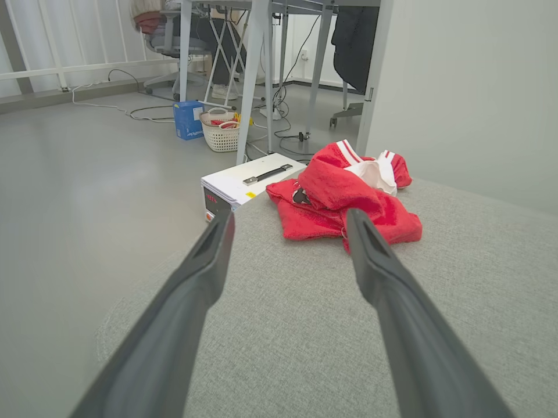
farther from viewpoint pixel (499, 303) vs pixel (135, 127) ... pixel (135, 127)
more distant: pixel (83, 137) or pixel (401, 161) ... pixel (83, 137)
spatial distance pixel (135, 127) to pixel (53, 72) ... 0.99 metres
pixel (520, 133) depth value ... 0.56 metres
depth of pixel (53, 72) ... 2.14 metres
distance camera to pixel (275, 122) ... 2.01 metres
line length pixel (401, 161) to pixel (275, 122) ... 1.68 metres
